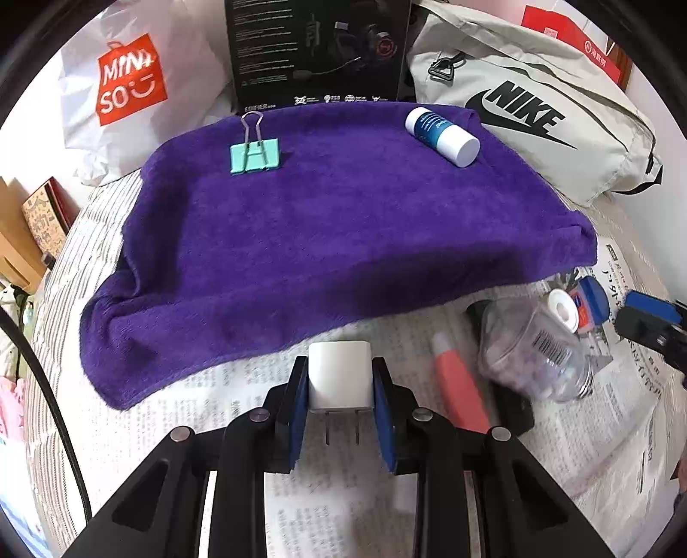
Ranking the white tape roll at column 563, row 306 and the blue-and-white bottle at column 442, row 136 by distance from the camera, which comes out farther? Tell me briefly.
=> The blue-and-white bottle sits farther back.
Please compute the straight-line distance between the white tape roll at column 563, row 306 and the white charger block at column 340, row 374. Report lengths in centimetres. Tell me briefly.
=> Approximately 13.4 cm.
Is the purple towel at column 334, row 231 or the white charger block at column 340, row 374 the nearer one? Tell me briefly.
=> Should be the white charger block.
